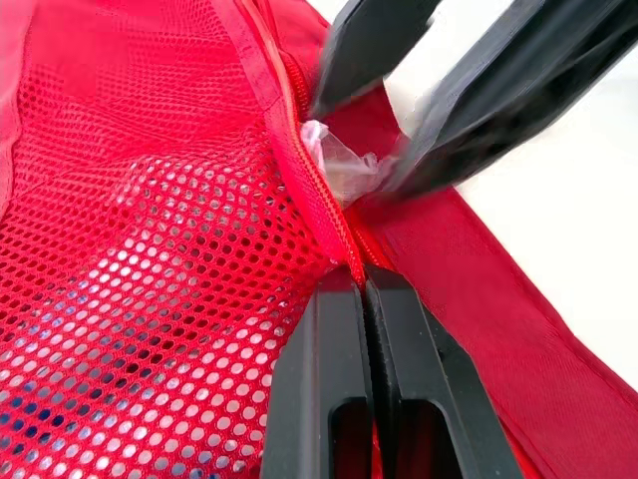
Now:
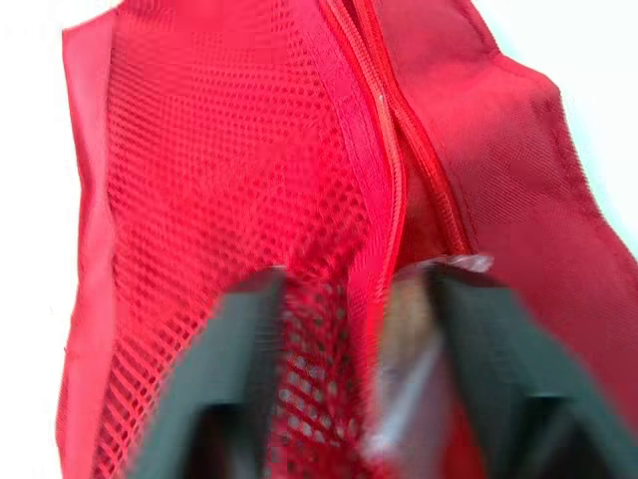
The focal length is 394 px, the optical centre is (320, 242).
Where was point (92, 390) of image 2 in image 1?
out of view
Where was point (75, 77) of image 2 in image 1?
out of view
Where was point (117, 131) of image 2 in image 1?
out of view
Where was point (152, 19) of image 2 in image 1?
out of view
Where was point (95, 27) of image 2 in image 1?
out of view
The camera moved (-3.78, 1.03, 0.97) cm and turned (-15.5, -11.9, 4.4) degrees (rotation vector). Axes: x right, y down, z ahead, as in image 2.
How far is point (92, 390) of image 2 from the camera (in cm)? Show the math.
Match in image 1: out of view, so can't triangulate
Estimated depth ≈ 12.4 cm
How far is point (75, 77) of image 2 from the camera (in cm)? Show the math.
Match in image 1: out of view, so can't triangulate
Estimated depth ≈ 17.7 cm
